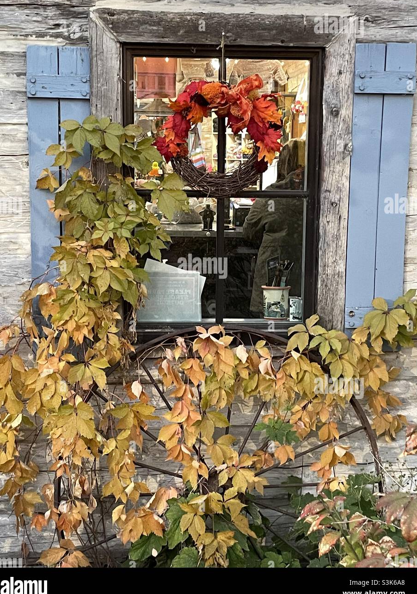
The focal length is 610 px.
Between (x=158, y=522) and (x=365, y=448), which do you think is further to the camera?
(x=365, y=448)

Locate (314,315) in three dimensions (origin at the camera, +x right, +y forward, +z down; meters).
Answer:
(0.49, 2.84, 0.08)

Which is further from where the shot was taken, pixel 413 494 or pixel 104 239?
pixel 104 239

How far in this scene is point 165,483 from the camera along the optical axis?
121 inches

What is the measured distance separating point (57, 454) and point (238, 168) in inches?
59.8

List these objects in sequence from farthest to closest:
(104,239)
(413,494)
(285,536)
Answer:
(285,536) > (104,239) > (413,494)

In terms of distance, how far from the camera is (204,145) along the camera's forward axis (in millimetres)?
2948

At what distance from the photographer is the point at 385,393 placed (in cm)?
297

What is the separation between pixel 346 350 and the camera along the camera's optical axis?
9.24 ft

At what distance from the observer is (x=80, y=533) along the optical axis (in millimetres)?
3065

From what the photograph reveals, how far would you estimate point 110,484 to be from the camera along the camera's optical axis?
2616mm

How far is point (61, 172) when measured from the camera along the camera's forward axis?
278 centimetres

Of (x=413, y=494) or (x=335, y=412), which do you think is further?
(x=335, y=412)

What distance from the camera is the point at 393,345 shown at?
2877mm

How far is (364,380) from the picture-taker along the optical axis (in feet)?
9.51

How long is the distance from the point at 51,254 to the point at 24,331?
0.39 m

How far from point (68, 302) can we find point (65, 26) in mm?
1273

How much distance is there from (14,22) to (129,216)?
103 centimetres

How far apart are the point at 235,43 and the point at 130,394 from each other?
66.0 inches

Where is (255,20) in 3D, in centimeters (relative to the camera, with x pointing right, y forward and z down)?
(22, 277, -128)

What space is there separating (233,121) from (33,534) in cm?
223

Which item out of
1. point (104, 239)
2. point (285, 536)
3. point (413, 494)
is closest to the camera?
point (413, 494)

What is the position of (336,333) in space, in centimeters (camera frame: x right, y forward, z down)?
(59, 281, 17)
